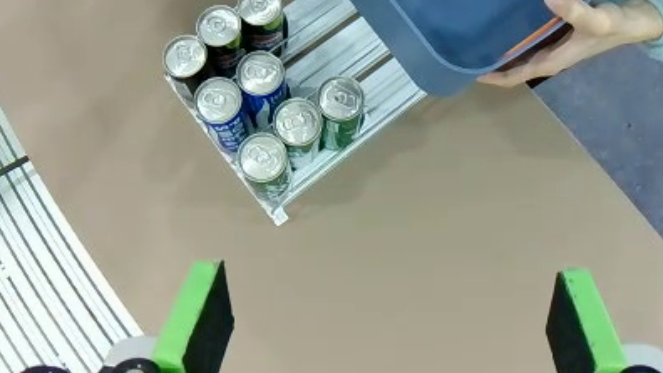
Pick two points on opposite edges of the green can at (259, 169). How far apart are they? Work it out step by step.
Real span ~ 4.8 cm
Edges: (243, 176), (286, 159)
Span in the image = sqrt((286 - 243)**2 + (176 - 159)**2) = 46 px
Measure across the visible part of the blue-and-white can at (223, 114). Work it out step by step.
Real span ~ 4.5 cm
Edges: (206, 126), (241, 104)
Span in the image = sqrt((241 - 206)**2 + (126 - 104)**2) = 41 px
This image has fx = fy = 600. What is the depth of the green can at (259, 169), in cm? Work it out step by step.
Depth = focal length * real span / span in the image = 600 * 4.8 / 46 = 62.6 cm
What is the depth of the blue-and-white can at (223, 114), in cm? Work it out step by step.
Depth = focal length * real span / span in the image = 600 * 4.5 / 41 = 65.9 cm
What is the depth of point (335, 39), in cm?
80.2
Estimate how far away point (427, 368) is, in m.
0.687
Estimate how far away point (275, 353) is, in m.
0.678
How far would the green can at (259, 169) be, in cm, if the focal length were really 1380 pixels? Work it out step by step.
Depth = focal length * real span / span in the image = 1380 * 4.8 / 46 = 144.0 cm
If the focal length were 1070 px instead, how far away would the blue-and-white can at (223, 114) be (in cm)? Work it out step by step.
Depth = focal length * real span / span in the image = 1070 * 4.5 / 41 = 117.4 cm
